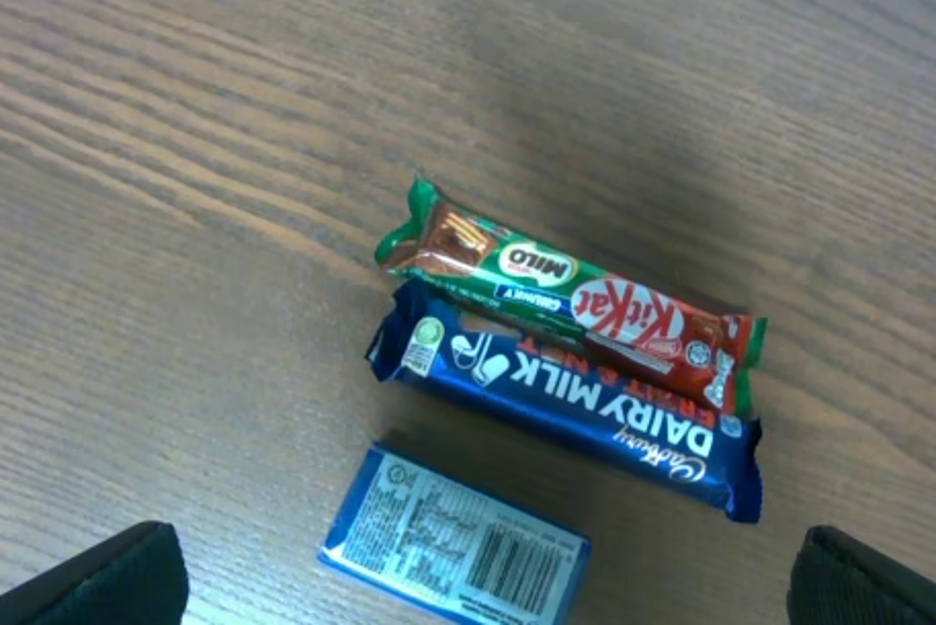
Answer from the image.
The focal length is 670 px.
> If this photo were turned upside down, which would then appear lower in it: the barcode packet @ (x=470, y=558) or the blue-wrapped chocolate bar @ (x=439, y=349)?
the blue-wrapped chocolate bar
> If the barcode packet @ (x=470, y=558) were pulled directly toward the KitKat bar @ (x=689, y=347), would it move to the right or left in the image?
right
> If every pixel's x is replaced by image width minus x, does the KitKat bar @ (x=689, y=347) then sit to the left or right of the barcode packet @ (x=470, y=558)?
left
